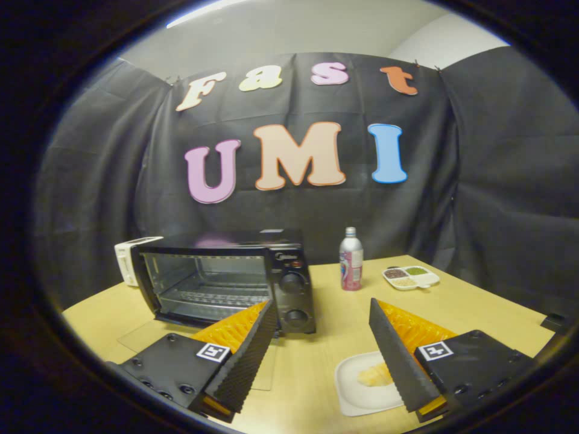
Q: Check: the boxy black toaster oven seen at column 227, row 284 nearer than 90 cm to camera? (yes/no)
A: Yes
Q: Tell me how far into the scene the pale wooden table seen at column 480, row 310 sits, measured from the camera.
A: 21.8 cm
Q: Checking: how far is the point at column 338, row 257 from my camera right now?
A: 77.4 cm
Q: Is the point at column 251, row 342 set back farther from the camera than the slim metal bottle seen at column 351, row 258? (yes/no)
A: No
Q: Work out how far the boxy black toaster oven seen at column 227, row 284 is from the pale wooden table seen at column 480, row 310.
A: 62.1 cm
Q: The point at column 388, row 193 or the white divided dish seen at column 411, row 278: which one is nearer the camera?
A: The white divided dish seen at column 411, row 278
